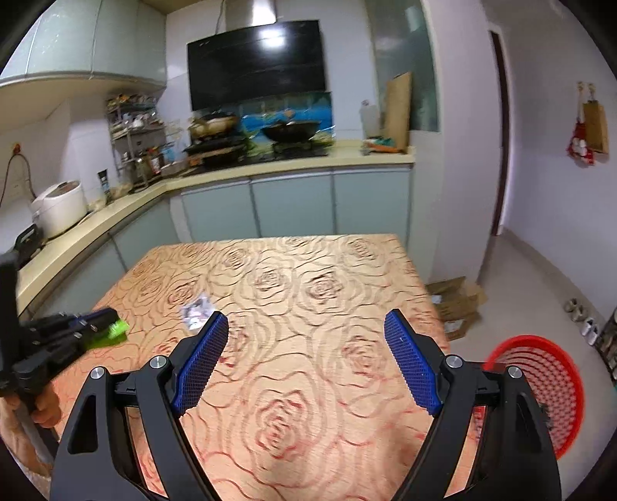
> Going by depth from the camera, is the surface at (288, 89) the nearer one relative to the surface at (468, 241)? (yes/no)
no
> Tell me: the surface at (344, 325) or the surface at (405, 142), which is nearer the camera?
the surface at (344, 325)
> From this vantage point, how far off is the surface at (169, 226) in mm?
1040 millimetres
> how far away is the surface at (207, 194) from the camera in this shot
[mm]
1027 millimetres
> Estimate the camera's range to the surface at (465, 190). [mm]
762 millimetres
